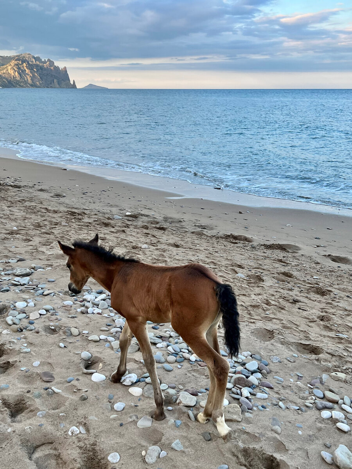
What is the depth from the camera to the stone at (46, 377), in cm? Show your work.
Edges: (39, 376), (54, 376)
True size parallel to the image plane ≈ 15.5 cm
Apparent size = 54 − 39 = 15 px
Focal length ≈ 360 px
Depth = focal length × true size / apparent size = 360 × 15.5 / 15 = 372.0 cm
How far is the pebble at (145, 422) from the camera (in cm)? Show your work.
Edges: (137, 422), (152, 422)
True size parallel to the image plane ≈ 14.0 cm
Apparent size = 152 − 137 = 15 px
Depth = focal length × true size / apparent size = 360 × 14.0 / 15 = 336.0 cm
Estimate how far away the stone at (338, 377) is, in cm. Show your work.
Edges: (329, 374), (346, 378)
True size parallel to the image plane ≈ 20.3 cm
Apparent size = √((346 − 329)² + (378 − 374)²) = 17 px
Depth = focal length × true size / apparent size = 360 × 20.3 / 17 = 429.9 cm
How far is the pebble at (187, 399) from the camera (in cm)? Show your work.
Edges: (178, 396), (196, 403)
True size parallel to the image plane ≈ 19.0 cm
Apparent size = √((196 − 178)² + (403 − 396)²) = 19 px
Depth = focal length × true size / apparent size = 360 × 19.0 / 19 = 360.0 cm
